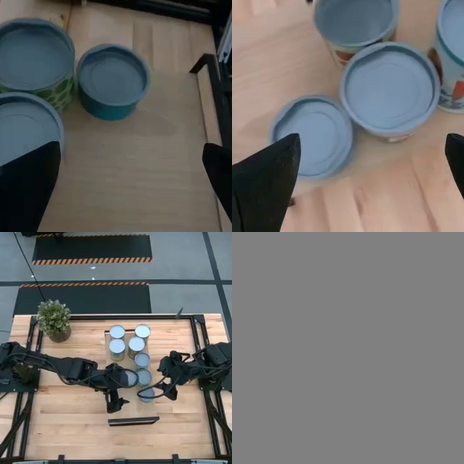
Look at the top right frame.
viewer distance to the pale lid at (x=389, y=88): 16.1 centimetres
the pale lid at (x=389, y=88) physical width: 6.5 centimetres
